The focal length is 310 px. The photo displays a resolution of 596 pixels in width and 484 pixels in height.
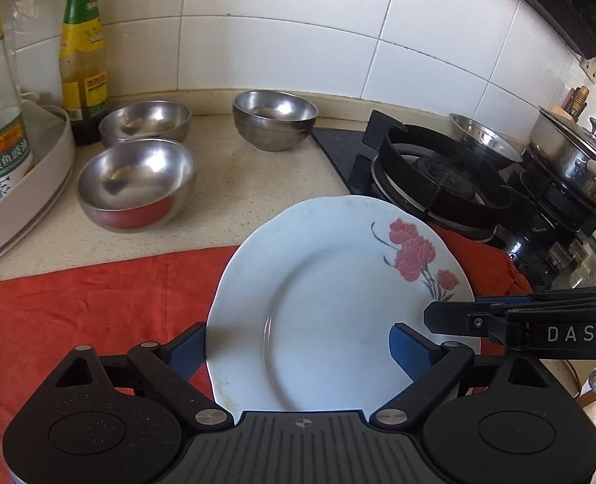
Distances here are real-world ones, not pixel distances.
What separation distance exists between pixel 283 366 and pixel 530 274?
372 millimetres

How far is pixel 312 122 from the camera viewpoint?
1.251 ft

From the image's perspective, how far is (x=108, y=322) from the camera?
0.638 feet

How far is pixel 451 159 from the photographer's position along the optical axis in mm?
459

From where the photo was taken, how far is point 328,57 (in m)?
0.458

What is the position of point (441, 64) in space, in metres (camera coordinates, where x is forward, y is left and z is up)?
(0.510, -0.293, 0.374)

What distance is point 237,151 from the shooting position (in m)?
0.394

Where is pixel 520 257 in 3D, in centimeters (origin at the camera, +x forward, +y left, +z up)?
(34.8, -31.3, -1.9)

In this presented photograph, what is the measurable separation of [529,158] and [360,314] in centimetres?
65.8

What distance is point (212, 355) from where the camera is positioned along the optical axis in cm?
13.4

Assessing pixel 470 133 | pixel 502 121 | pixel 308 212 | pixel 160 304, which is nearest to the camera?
pixel 308 212

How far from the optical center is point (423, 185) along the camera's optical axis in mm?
317

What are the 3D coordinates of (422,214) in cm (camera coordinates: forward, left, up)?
(31.1, -13.4, 3.1)

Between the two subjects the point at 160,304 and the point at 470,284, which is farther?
the point at 470,284

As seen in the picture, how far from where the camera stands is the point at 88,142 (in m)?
0.354

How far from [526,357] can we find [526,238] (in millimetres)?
428

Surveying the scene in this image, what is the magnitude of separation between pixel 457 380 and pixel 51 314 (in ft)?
0.890

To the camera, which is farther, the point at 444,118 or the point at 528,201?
the point at 444,118

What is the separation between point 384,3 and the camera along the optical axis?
395 millimetres

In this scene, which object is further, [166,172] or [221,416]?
[166,172]

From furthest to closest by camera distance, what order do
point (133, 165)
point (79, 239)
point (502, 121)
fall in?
1. point (502, 121)
2. point (133, 165)
3. point (79, 239)

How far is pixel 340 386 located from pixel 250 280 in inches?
2.87

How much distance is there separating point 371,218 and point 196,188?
216 mm
